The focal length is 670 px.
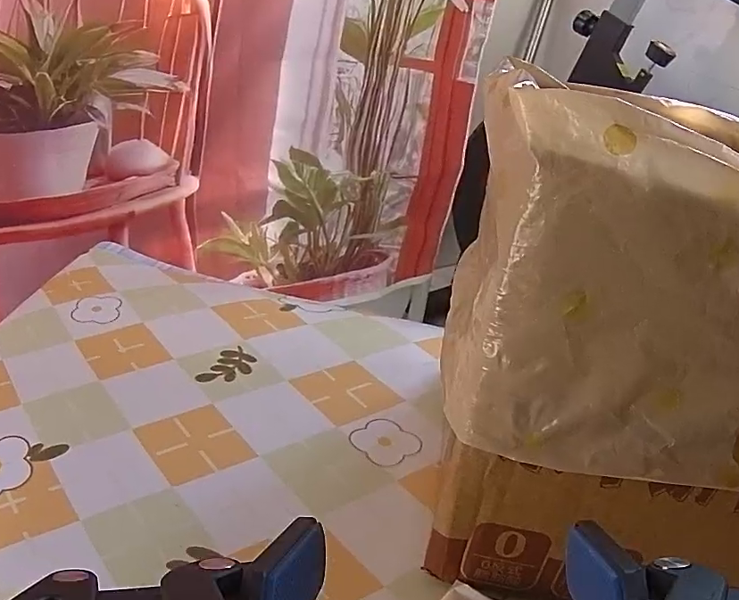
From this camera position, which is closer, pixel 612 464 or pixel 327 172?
pixel 612 464

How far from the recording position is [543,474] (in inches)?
9.88

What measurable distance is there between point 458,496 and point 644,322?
108mm

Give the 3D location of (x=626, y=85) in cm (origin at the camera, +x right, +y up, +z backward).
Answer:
(45.7, 40.4, -111.7)

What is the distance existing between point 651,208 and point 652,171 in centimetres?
1.2

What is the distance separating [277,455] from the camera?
366 mm

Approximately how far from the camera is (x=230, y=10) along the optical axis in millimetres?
751

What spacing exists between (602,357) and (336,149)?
79.9 cm

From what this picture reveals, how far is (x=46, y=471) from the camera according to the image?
0.33 metres

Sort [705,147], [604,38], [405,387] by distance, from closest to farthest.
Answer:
[705,147]
[405,387]
[604,38]

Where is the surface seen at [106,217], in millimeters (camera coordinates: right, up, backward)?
(-323, 106, -776)

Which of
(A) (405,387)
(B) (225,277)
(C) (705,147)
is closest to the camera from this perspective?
(C) (705,147)

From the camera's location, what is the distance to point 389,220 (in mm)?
1100

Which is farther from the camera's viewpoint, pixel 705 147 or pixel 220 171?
pixel 220 171

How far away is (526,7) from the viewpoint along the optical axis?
1382mm

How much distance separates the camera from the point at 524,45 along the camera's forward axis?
1411 mm

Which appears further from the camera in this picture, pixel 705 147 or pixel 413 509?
pixel 413 509

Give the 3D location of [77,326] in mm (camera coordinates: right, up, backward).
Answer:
(-211, -15, -452)

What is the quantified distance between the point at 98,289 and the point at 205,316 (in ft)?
0.32

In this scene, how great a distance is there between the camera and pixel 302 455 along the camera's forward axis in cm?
37.1

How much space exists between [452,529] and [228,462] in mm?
139

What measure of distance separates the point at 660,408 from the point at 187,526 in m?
0.23

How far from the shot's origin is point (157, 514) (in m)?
0.32
